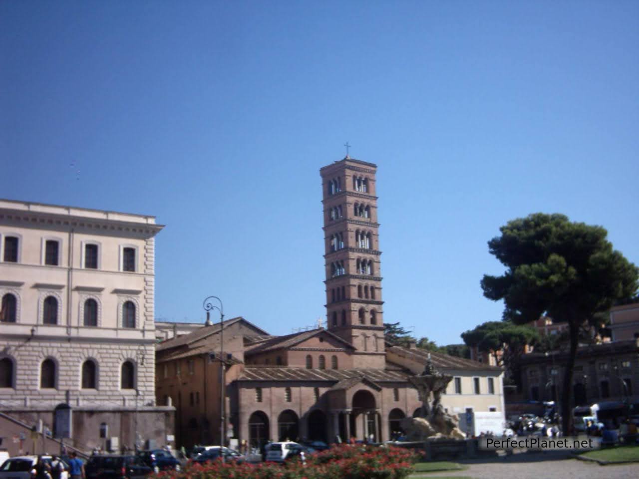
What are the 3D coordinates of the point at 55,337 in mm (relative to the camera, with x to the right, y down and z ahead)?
(-15378, 5689, 44344)

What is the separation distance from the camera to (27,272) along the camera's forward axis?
44.2 meters

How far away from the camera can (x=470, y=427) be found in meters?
49.3

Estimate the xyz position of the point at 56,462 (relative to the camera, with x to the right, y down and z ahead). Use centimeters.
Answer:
(-871, 739, 2516)

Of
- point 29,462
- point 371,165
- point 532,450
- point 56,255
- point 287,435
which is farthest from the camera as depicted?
point 371,165

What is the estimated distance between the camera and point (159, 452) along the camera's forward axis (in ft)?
115

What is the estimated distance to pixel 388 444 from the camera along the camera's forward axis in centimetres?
3197

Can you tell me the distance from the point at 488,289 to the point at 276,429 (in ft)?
62.7

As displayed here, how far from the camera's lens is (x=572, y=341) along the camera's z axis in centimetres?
4012

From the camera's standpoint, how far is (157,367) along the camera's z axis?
2367 inches

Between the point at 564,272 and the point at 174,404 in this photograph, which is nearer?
the point at 564,272

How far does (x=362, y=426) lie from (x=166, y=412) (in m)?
17.3

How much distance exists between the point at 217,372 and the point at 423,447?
2205 cm

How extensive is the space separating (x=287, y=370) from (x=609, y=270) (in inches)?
1060

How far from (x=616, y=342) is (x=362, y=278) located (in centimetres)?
2440

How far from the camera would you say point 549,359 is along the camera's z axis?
77812 millimetres

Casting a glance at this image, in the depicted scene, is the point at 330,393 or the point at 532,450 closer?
the point at 532,450

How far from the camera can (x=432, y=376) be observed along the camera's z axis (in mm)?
36875

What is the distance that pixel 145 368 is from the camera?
46.8 metres

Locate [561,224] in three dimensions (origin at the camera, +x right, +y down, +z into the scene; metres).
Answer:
(13.04, -0.79, 40.94)

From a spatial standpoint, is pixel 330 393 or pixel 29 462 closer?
pixel 29 462

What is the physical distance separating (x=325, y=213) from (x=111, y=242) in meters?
32.8

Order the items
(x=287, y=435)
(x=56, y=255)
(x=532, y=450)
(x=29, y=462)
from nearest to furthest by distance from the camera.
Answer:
(x=29, y=462) < (x=532, y=450) < (x=56, y=255) < (x=287, y=435)
